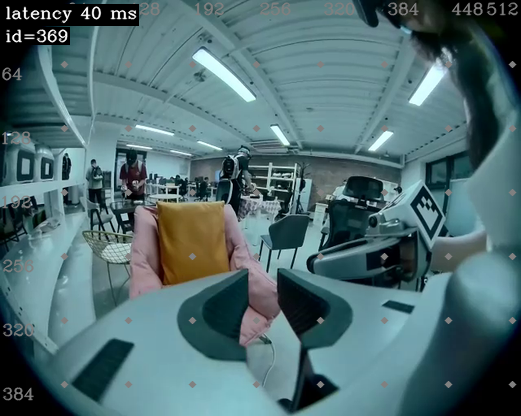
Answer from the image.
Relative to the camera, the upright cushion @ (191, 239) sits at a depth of 1.8 ft.
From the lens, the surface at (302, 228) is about 3.8 ft away.
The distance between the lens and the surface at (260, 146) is 14.3 ft.
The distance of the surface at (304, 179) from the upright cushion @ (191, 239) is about 8.5 ft.
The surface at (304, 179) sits 8.6 ft from the camera.
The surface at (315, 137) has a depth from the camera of 10.9 ft.
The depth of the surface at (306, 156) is 13.6 ft.
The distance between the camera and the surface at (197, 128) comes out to 11.5 ft.
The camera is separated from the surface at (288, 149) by 13.5 ft.
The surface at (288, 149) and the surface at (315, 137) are 3.5 ft apart.
